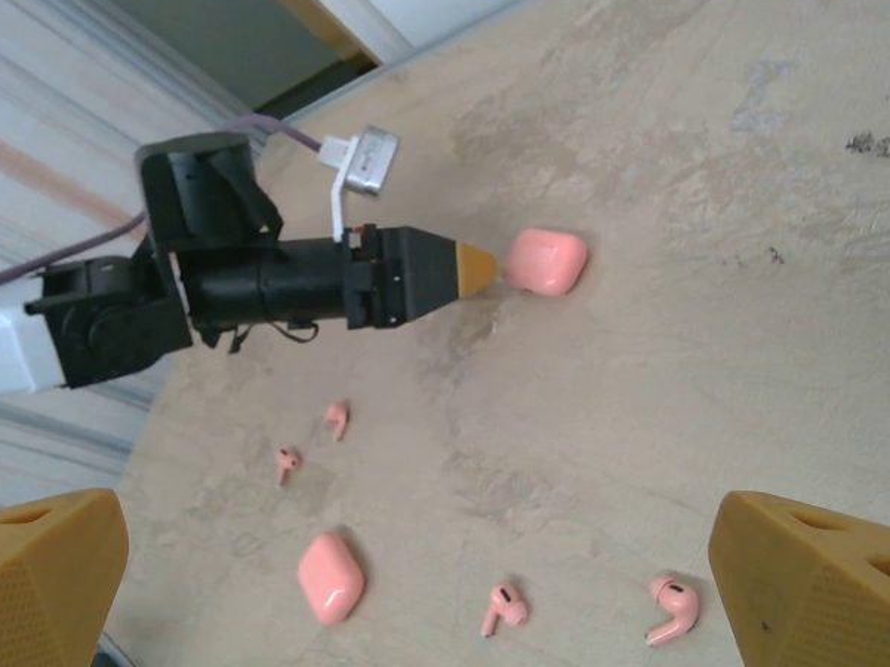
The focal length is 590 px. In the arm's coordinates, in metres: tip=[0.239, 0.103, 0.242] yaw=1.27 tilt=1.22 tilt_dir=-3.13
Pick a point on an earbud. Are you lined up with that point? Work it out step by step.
Earbud: pixel (677, 599)
Spot straight below the gripper: (789, 652)
Gap right in the picture ≈ -0.036 m
Gap up in the picture ≈ 0.021 m
Picture right, in the arm's axes = (cos(yaw), sin(yaw)) = (cos(1.27), sin(1.27)) = (0.296, 0.955)
Picture up, in the arm's axes = (-sin(yaw), cos(yaw)) = (-0.955, 0.296)
Move = gap right · picture right + gap up · picture up = -0.036 · (0.296, 0.955) + 0.021 · (-0.955, 0.296) = (-0.031, -0.028) m
Goal = tip + move = (0.239, 0.103) + (-0.031, -0.028) = (0.208, 0.075) m
Distance to move = √((-0.031)² + (-0.028)²) = 0.042 m
Lined up (within 0.02 m)? 0.042 ≥ 0.02, so no
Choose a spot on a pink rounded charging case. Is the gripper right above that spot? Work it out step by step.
Pink rounded charging case: pixel (332, 581)
Spot straight below the gripper: (789, 652)
Gap right in the picture ≈ -0.261 m
Gap up in the picture ≈ 0.056 m
Picture right, in the arm's axes = (cos(yaw), sin(yaw)) = (cos(1.27), sin(1.27)) = (0.296, 0.955)
Picture up, in the arm's axes = (-sin(yaw), cos(yaw)) = (-0.955, 0.296)
Move = gap right · picture right + gap up · picture up = -0.261 · (0.296, 0.955) + 0.056 · (-0.955, 0.296) = (-0.131, -0.233) m
Goal = tip + move = (0.239, 0.103) + (-0.131, -0.233) = (0.108, -0.130) m
Distance to move = √((-0.131)² + (-0.233)²) = 0.267 m
Lined up (within 0.02 m)? 0.267 ≥ 0.02, so no
